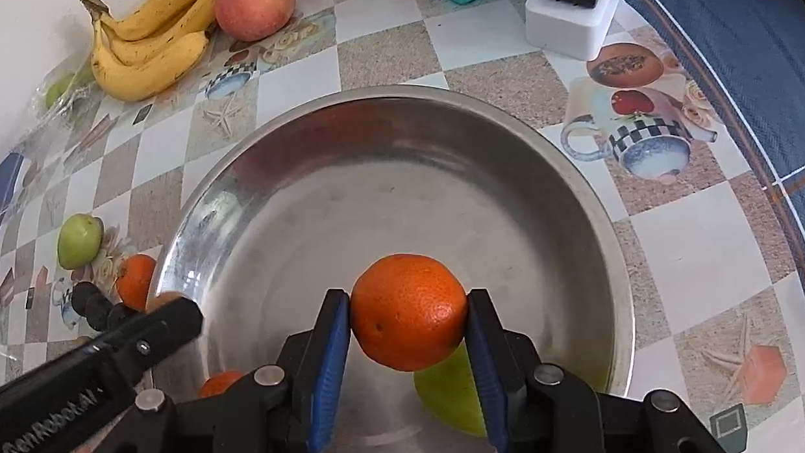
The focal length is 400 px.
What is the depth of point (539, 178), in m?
0.168
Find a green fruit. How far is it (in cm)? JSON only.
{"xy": [81, 231], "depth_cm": 24.6}
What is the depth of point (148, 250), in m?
0.249
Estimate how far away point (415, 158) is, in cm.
21.4
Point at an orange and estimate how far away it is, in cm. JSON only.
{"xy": [406, 304], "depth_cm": 10.8}
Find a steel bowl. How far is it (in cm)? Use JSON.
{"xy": [356, 178], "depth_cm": 22.2}
